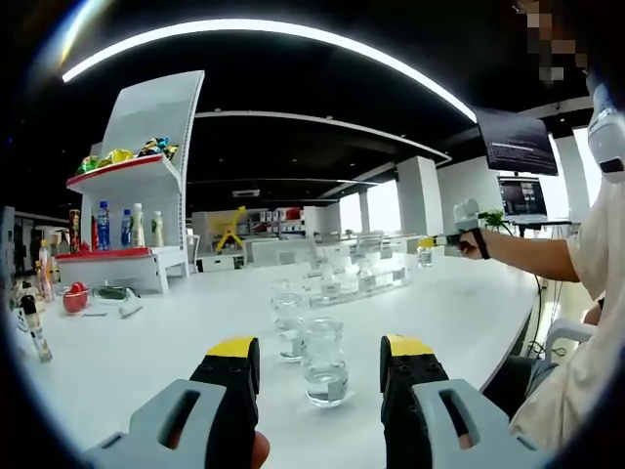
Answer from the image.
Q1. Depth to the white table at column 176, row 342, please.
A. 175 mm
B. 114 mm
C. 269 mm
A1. C

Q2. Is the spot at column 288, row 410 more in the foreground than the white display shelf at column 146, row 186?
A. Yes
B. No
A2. A

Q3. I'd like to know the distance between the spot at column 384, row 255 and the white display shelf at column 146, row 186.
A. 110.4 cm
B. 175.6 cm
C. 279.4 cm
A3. A

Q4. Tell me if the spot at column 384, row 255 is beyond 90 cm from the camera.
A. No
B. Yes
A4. A

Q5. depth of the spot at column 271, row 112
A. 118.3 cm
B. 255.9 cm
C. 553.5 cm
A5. B

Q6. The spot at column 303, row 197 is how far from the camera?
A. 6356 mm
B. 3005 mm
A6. A

